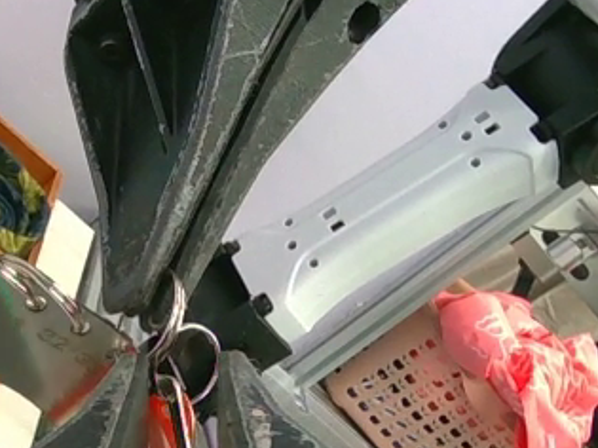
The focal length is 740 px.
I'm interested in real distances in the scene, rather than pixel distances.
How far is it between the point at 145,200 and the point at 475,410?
0.804m

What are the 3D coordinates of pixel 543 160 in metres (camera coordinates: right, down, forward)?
(0.137, -0.035, 0.448)

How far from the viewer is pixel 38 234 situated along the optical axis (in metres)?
0.487

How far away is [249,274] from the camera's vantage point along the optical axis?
45.8 cm

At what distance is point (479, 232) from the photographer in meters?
0.818

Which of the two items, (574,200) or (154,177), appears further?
(574,200)

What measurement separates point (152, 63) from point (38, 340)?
0.219 ft

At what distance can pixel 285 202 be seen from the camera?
0.795 m

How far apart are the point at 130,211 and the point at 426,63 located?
635 millimetres

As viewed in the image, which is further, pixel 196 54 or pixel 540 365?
pixel 540 365

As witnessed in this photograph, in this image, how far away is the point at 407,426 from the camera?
0.914 meters

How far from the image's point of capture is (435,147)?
0.462 metres

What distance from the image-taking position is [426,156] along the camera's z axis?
0.461 metres

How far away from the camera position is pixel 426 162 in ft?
1.505

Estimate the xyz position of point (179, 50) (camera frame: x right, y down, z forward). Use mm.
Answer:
(-28, -40, 171)

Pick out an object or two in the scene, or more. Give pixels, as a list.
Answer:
- red-headed key (166, 431)

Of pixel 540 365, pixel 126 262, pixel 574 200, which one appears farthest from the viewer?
pixel 574 200

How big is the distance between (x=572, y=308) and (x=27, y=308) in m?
1.067
